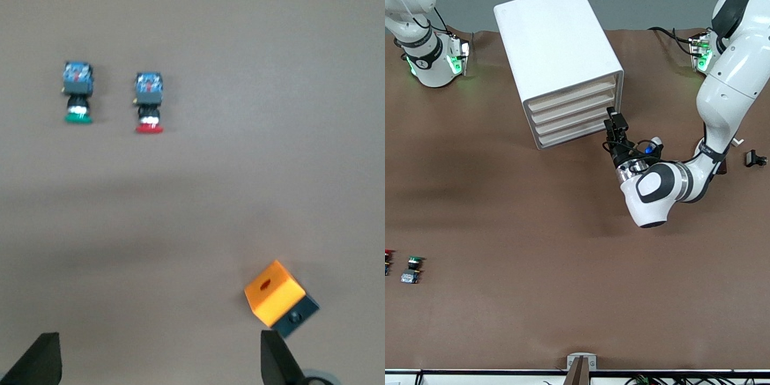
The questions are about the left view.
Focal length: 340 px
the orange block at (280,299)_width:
9 centimeters
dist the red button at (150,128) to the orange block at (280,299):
30 centimeters
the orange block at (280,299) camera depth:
47 centimeters
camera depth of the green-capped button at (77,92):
46 centimeters
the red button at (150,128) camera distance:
47 centimeters
